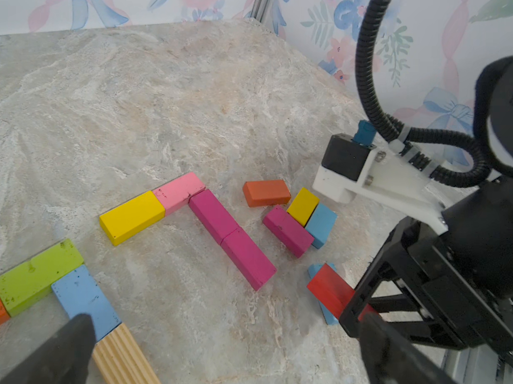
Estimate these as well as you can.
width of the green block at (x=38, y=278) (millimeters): 31
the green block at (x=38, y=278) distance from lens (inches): 8.9
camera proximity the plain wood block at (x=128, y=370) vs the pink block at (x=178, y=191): plain wood block
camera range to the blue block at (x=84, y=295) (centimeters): 22.7
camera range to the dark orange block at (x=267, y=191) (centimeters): 35.7
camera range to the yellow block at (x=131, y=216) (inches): 11.1
